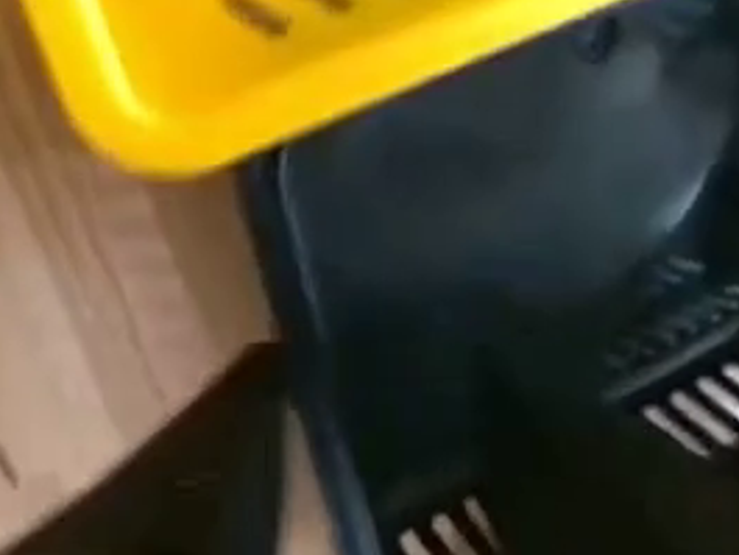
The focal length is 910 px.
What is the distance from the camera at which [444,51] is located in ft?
0.261

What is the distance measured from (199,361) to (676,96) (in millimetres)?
100

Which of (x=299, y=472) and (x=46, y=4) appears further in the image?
(x=299, y=472)

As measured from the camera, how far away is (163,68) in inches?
3.08

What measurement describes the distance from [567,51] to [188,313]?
79mm

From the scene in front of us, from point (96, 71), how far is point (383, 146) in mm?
82

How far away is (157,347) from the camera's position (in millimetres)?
143

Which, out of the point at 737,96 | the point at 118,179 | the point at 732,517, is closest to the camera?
the point at 732,517

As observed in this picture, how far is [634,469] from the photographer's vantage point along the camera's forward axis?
0.074m

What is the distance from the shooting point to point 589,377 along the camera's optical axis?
188 millimetres

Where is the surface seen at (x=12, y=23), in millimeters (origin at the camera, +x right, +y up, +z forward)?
(-48, 34, 115)

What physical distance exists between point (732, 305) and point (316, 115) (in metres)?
0.148

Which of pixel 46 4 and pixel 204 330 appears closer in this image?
pixel 46 4

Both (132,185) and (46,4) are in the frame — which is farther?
(132,185)

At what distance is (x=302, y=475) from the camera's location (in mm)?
166

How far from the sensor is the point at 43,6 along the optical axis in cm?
6.8

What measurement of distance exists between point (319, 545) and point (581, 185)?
3.29 inches

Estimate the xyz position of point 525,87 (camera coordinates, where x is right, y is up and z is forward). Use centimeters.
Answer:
(2.7, 3.3, 15.6)

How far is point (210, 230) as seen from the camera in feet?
0.458

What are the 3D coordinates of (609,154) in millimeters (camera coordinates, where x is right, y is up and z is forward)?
(44, 23, 170)

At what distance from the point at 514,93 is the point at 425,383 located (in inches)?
2.17

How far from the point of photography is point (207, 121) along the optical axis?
71mm

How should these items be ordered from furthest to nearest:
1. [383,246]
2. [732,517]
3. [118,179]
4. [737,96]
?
[737,96] → [383,246] → [118,179] → [732,517]
